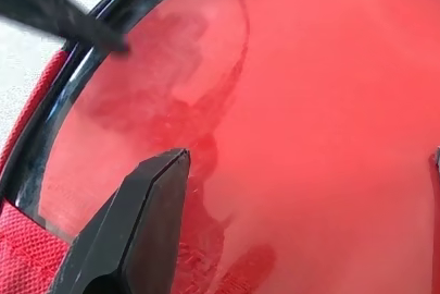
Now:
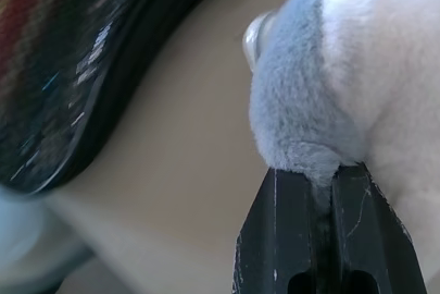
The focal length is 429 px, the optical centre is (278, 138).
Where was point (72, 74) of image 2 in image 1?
out of view
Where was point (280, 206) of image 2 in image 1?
on the gripper
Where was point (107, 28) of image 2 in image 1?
out of view
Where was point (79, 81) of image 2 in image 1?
out of view
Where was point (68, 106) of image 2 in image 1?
out of view
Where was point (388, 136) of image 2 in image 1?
out of view
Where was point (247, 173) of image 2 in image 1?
out of view
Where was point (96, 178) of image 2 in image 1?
out of view
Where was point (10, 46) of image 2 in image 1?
out of view
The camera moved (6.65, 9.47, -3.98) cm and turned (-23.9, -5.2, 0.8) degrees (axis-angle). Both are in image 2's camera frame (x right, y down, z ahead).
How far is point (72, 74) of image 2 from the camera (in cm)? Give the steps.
Match in image 1: out of view, so can't triangulate
Depth by eye: about 17.2 cm
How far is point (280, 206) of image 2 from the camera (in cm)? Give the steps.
Match in image 1: it moves with the camera, so can't triangulate
Depth by eye: about 9.6 cm
